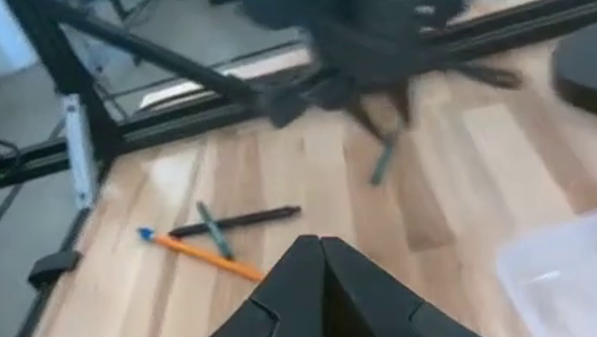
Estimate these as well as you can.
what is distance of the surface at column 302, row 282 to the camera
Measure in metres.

0.082

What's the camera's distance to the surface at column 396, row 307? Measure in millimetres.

73

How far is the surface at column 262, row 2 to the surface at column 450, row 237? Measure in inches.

9.6

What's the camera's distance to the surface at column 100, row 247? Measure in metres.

0.562

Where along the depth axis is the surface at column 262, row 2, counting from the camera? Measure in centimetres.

32.0

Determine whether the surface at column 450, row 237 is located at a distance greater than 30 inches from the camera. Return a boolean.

False

